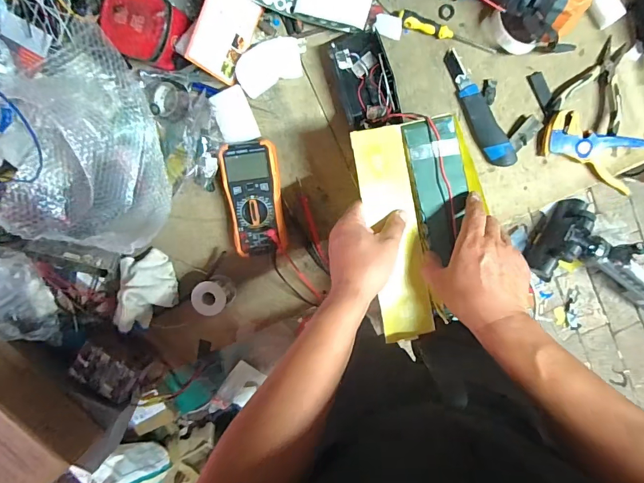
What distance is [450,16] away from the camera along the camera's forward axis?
23.06 inches

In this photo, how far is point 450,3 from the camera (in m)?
0.578

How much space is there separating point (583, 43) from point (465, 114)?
213mm

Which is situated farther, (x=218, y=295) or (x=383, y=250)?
(x=218, y=295)

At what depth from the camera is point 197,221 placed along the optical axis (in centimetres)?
65.3

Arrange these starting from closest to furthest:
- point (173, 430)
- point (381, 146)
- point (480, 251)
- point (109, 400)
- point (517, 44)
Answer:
point (480, 251) < point (381, 146) < point (517, 44) < point (109, 400) < point (173, 430)

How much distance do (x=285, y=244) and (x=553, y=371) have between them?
40.2 cm

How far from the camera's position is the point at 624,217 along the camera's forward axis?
4.066ft

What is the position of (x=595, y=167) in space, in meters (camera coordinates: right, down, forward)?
(0.433, -0.118, 0.585)

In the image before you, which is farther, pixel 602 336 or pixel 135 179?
pixel 602 336

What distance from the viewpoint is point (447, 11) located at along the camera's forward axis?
0.583m

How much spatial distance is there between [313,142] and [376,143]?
0.176m

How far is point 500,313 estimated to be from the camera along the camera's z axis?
398mm

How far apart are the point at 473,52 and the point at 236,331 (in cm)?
59.9

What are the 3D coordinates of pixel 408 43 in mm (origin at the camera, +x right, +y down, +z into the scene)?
(139, -317, 606)

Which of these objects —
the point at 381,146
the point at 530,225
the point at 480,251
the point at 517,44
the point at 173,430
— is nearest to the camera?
the point at 480,251

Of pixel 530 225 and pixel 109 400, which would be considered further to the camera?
pixel 530 225

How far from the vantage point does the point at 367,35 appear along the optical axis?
0.572 metres

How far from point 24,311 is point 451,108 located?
74.9 cm

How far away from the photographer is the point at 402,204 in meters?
0.493

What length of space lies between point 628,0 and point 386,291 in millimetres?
593

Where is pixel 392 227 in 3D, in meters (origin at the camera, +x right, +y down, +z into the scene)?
(0.087, -0.017, 0.464)

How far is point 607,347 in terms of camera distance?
134.2 centimetres
